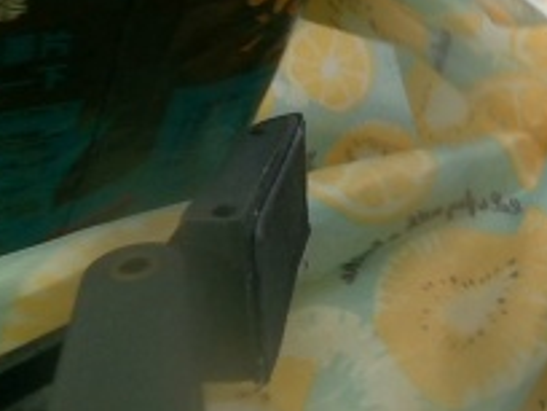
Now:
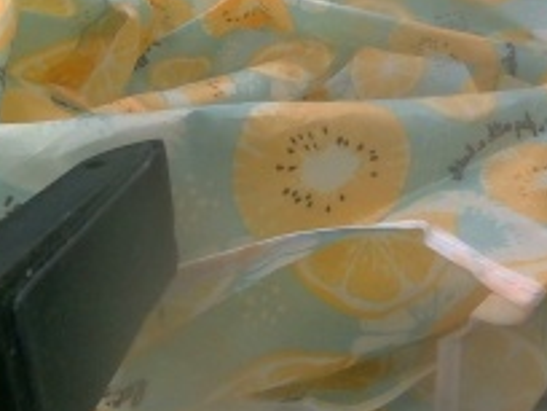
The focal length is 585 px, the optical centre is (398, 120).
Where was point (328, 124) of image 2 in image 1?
hidden
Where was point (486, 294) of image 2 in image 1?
out of view
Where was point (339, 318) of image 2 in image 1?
out of view
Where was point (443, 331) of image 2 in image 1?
out of view
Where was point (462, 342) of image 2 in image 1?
out of view
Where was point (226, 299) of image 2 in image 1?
out of view
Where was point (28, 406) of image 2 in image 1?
on the gripper
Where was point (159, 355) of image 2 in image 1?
out of view
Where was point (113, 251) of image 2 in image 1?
on the gripper
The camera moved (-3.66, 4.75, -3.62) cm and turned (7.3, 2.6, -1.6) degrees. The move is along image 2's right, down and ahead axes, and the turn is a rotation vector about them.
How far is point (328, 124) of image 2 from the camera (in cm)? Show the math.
Same point in image 1: hidden, so can't triangulate
Depth ≈ 14.0 cm
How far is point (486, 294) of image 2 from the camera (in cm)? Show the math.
Same point in image 1: out of view, so can't triangulate
Depth ≈ 12.0 cm
